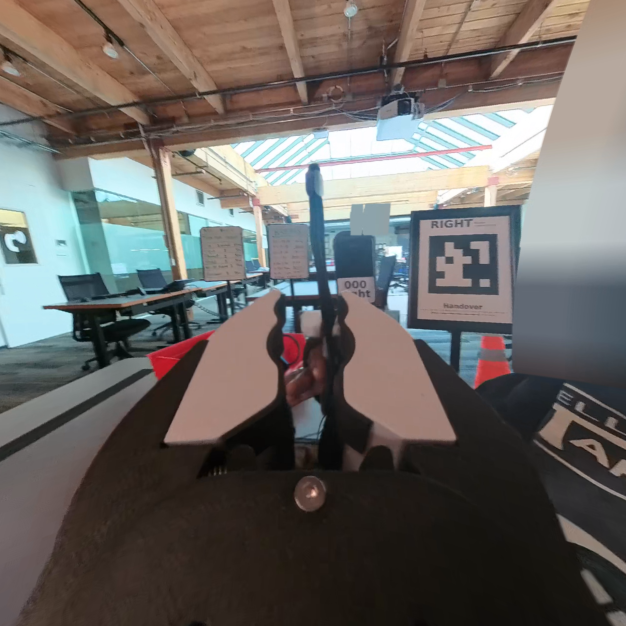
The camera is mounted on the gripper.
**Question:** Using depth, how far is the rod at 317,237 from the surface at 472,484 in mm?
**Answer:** It comes to 119 millimeters.

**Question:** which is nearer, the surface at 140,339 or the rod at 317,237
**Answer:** It's the rod at 317,237.

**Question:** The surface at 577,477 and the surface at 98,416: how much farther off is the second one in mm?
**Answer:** About 310 millimeters further away.

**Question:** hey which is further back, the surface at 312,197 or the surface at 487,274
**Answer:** The surface at 487,274 is further.

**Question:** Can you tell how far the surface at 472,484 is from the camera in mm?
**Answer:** Somewhere near 54 millimeters.

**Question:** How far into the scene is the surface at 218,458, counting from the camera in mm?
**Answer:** Around 63 millimeters.

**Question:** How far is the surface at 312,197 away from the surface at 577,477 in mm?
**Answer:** I'd say 305 millimeters.

